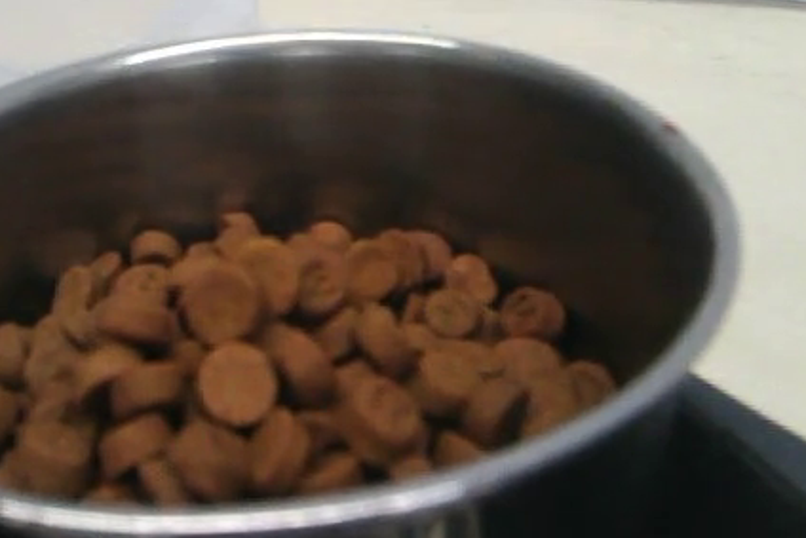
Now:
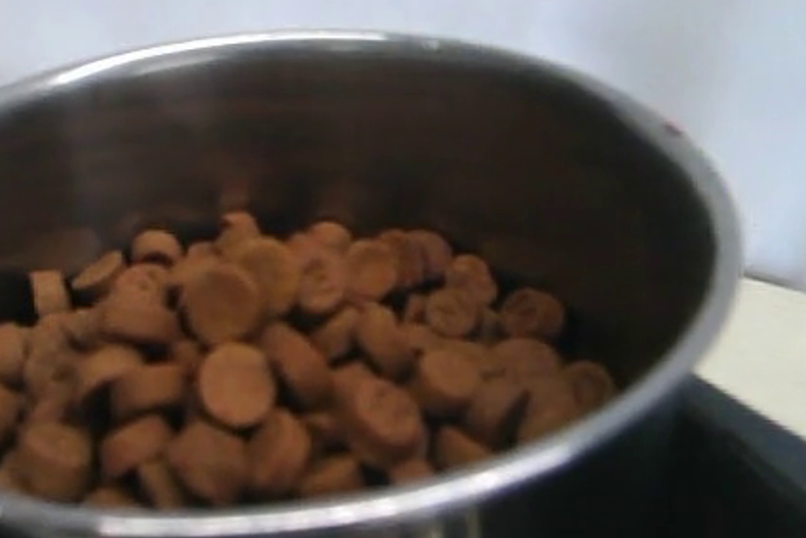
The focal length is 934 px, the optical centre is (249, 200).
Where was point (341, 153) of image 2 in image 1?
moved
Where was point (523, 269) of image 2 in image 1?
moved
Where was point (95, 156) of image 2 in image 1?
moved
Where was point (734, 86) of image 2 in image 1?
out of view
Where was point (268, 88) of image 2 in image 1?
moved
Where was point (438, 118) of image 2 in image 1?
moved
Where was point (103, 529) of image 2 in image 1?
moved
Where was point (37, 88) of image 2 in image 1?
moved
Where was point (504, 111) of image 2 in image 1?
moved
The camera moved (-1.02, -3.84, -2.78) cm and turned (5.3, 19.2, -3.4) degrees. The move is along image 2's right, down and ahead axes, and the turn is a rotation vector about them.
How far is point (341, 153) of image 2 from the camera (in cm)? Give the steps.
Same point in image 1: it moved, so can't triangulate
Estimated depth ≈ 13.1 cm
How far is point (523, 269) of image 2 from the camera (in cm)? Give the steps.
Same point in image 1: it moved, so can't triangulate
Estimated depth ≈ 12.2 cm
